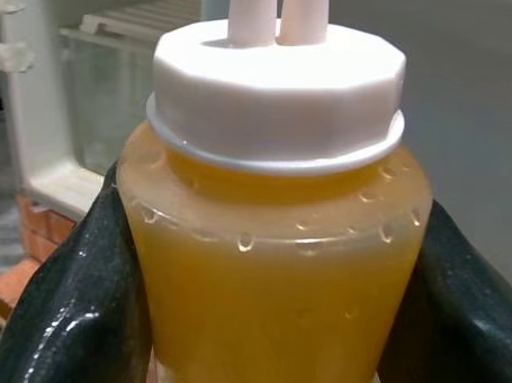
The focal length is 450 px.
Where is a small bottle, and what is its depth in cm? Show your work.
Location: (276, 198)
Opposite edges: (120, 191), (399, 139)
Size in pixels = √((399 − 120)² + (191 − 139)²) = 284 px
Actual size ≈ 3.9 cm
Distance = focal length × actual size / size in pixels = 450 × 3.9 / 284 = 6.2 cm
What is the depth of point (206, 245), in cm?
5.6
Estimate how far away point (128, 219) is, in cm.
6.3
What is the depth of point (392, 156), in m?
0.065
